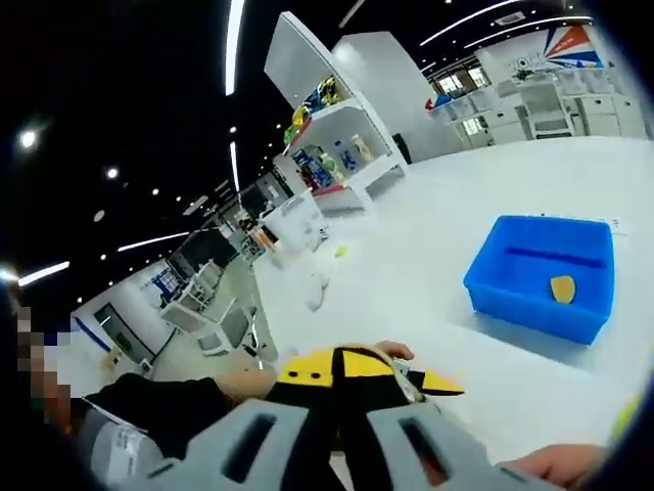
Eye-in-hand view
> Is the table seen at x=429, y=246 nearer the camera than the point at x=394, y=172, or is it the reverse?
That's the table seen at x=429, y=246.
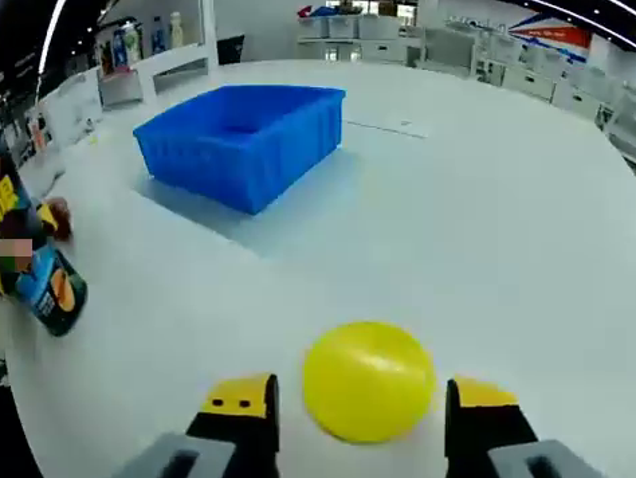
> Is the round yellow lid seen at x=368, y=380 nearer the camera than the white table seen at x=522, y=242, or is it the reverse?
That's the round yellow lid.
